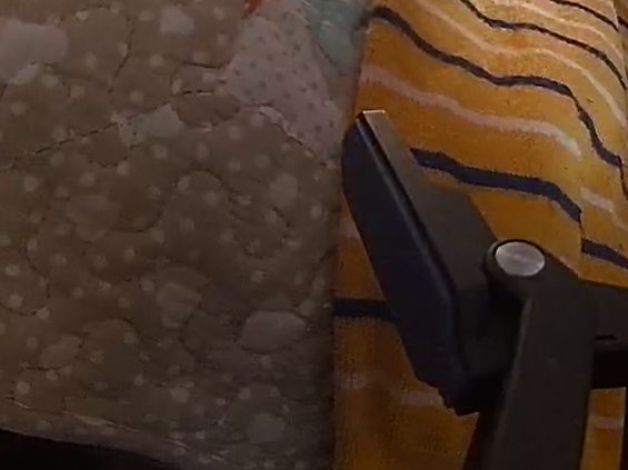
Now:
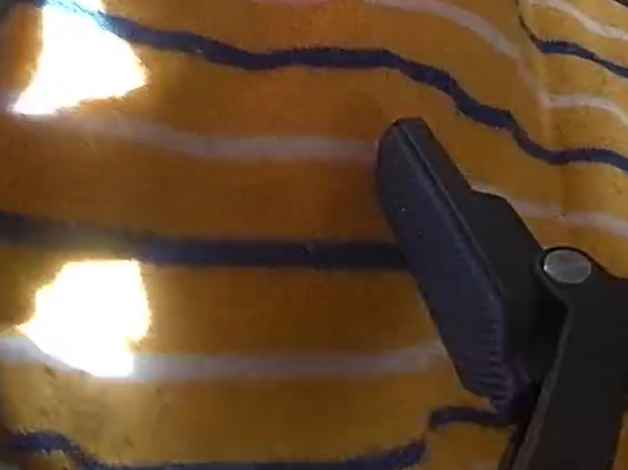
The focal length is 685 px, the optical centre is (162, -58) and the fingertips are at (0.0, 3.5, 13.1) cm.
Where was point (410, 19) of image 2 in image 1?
[576, 76]
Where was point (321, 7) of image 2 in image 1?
[527, 61]
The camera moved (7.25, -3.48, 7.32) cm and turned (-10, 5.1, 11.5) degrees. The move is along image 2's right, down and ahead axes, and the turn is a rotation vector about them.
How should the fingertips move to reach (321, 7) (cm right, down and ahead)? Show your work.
Match in image 1: (527, 61)
Lens distortion: large, but it has little effect on this depth
Without the rotation = (527, 61) rotated by (10, -5.1, -11.5) degrees = (454, -127)
Disparity in y = -127 − 7 = -134 px
Pixels from centre = -127 − (-58) = -69 px
Depth = (focal length × move down − pixels from centre × move ahead) ÷ disparity = (685 × (-3.48) − (-69) × 7.32) ÷ (-134) = (-2383.8 − (-505.08)) ÷ (-134) = -1878.72 ÷ (-134) = 14.0 cm
Right of the camera = (x − centre x) × depth ÷ focal length = (321 − 162) × 14.0 ÷ 685 = 3.2 cm
Down from the camera = (y − centre y) × depth ÷ focal length = (7 − (-58)) × 14.0 ÷ 685 = 1.3 cm
From the fingertips = (right, down, depth) − fingertips = (3.2, 1.3, 14.0) − (0.0, 3.5, 13.1) = (3.2, -2.2, 0.9) cm
Between the fingers? no
